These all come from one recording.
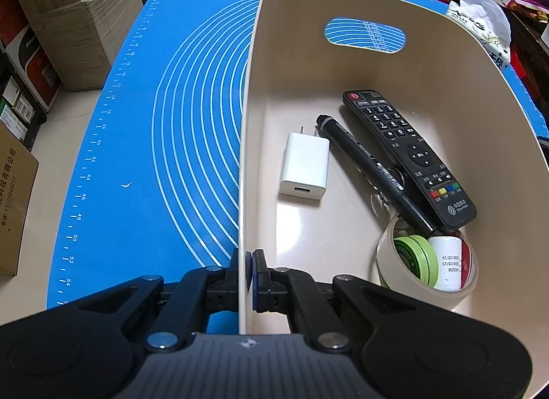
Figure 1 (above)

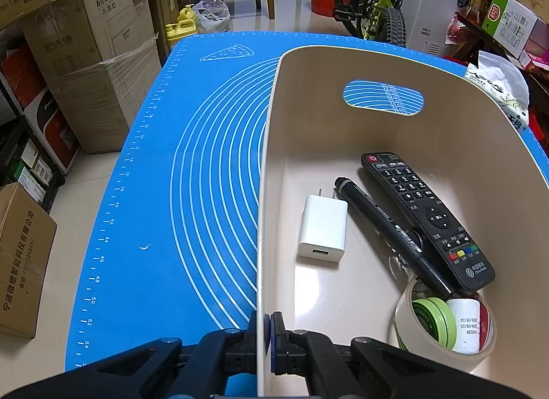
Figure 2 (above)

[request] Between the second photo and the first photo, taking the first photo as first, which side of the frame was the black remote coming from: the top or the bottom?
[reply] the top
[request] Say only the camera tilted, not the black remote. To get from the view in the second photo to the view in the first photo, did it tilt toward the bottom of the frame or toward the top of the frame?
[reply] toward the bottom of the frame
